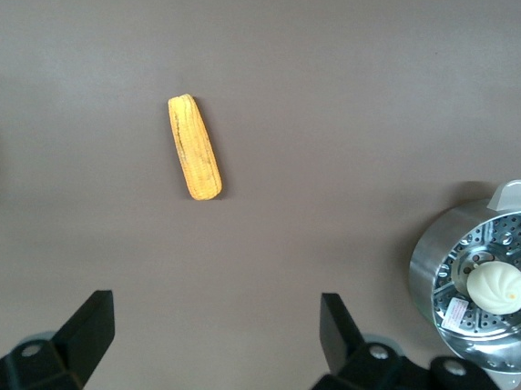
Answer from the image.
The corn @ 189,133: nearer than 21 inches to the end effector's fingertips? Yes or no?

Yes.

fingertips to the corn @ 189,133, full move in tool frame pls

2.4 inches left, then 3.0 inches up, then 13.6 inches forward.

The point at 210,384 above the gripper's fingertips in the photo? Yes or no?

No.

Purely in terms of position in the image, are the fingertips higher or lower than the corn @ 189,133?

Lower.

